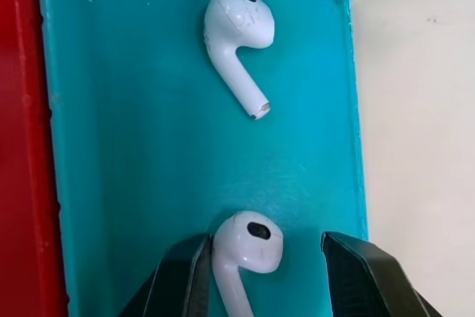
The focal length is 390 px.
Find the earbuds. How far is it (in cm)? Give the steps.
Position in the image: (241, 256)
Edges: (224, 306), (260, 214)
Size in the image = √((260 − 224)² + (306 − 214)²) = 99 px
Physical size ≈ 2.6 cm
Depth = focal length × physical size / size in the image = 390 × 2.6 / 99 = 10.2 cm
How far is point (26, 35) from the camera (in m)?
0.073
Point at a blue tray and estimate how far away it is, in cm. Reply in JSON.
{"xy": [132, 147], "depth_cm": 10.1}
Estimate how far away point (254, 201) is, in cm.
10.7
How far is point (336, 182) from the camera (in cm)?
11.9
